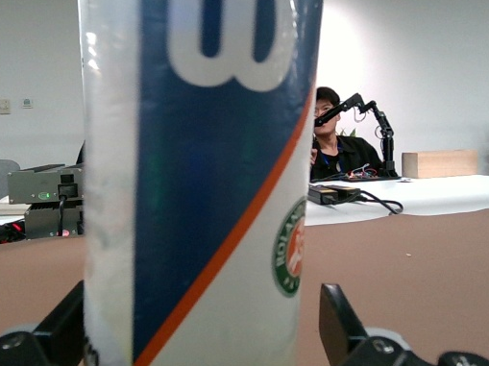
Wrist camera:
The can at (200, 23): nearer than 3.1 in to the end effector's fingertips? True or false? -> False
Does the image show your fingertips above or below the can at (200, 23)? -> Below
